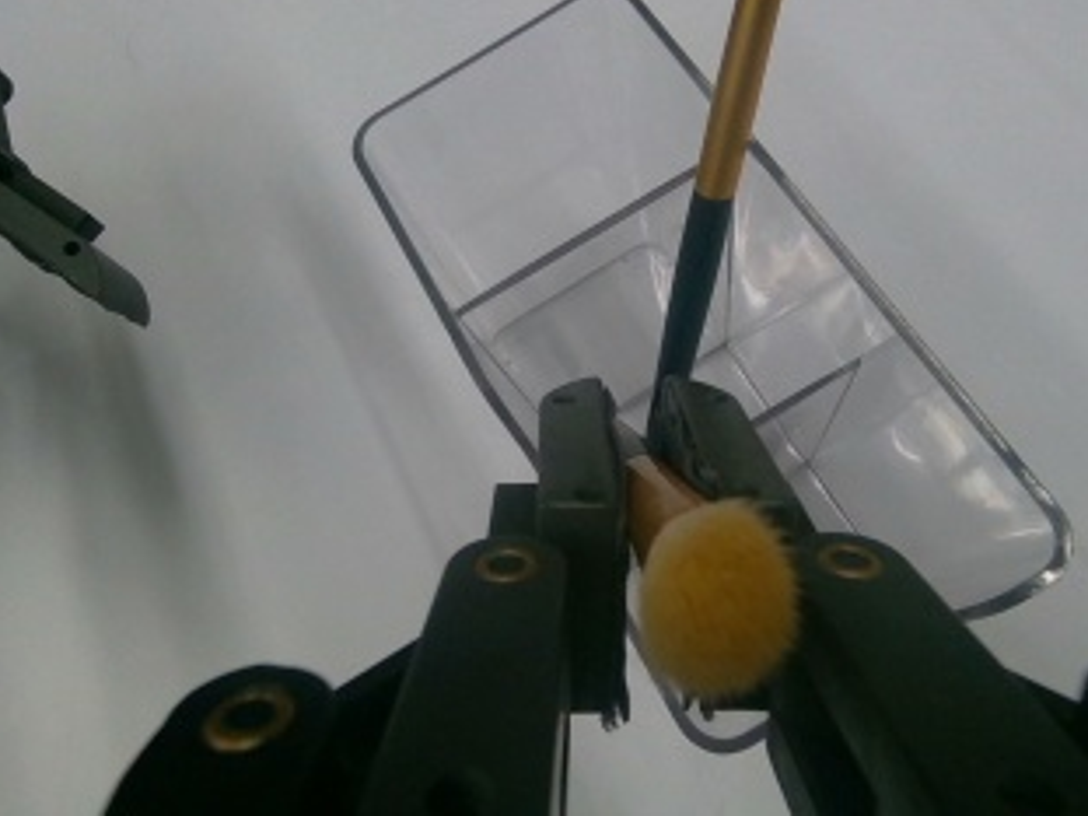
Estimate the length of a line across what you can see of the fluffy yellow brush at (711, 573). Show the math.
Real size: about 1.3 cm
Edges: (640, 581), (789, 566)
Size in the image = sqrt((789 - 640)^2 + (581 - 566)^2) = 150 px
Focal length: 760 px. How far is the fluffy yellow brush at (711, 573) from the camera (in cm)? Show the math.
Distance from the camera = focal length * real size / size in the image = 760 * 1.3 / 150 = 6.6 cm
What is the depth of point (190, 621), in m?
0.232
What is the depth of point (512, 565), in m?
0.073
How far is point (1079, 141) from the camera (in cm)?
22.4
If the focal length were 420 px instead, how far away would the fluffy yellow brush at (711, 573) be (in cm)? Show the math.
Distance from the camera = focal length * real size / size in the image = 420 * 1.3 / 150 = 3.6 cm
